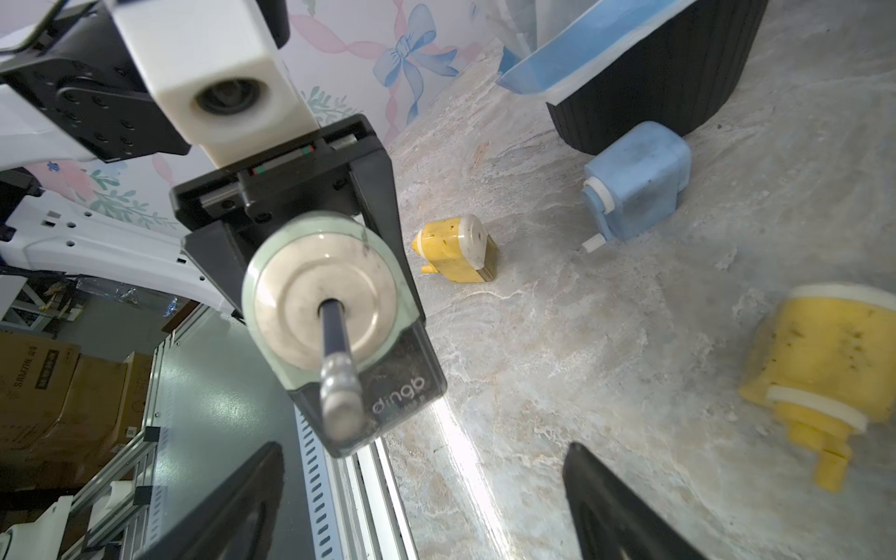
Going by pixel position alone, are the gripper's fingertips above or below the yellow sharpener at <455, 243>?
below

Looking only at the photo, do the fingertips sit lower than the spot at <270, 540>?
no

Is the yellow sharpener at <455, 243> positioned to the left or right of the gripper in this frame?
right

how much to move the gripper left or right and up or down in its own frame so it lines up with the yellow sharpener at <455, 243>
2.6cm to the right and 2.8cm down

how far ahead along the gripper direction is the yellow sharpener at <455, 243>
25.1cm

